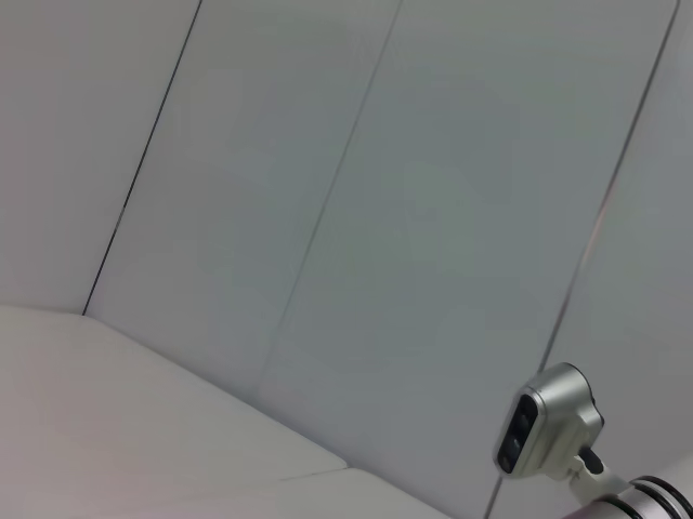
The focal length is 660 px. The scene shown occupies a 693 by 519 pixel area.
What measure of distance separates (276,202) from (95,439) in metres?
0.50

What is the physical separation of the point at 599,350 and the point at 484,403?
0.507 feet

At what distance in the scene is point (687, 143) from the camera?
31.26 inches

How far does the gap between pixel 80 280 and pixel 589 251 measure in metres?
0.82

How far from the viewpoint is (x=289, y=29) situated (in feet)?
3.57

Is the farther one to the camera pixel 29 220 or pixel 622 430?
pixel 29 220

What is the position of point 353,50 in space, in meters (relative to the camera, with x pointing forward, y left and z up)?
(1.026, -0.022, 0.332)

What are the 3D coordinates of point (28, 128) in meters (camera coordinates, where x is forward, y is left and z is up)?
(0.980, 0.456, 0.201)

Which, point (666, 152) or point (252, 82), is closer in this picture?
point (666, 152)

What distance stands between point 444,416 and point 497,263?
0.21m

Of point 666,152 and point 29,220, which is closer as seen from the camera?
point 666,152

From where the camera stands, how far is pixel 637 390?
771mm

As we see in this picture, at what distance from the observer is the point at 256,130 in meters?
1.08

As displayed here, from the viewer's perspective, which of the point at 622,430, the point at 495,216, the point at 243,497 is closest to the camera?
the point at 243,497

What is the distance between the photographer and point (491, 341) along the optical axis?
33.64 inches

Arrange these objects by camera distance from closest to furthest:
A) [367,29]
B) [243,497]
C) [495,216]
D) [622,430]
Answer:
[243,497] < [622,430] < [495,216] < [367,29]

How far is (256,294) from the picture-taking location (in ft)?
3.38

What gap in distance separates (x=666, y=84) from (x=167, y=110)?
2.601 feet

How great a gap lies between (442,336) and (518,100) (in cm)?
33.6

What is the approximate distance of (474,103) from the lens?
922mm

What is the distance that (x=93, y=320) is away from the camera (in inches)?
45.35

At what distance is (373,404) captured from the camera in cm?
91.2

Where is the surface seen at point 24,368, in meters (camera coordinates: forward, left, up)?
(0.779, 0.368, -0.122)
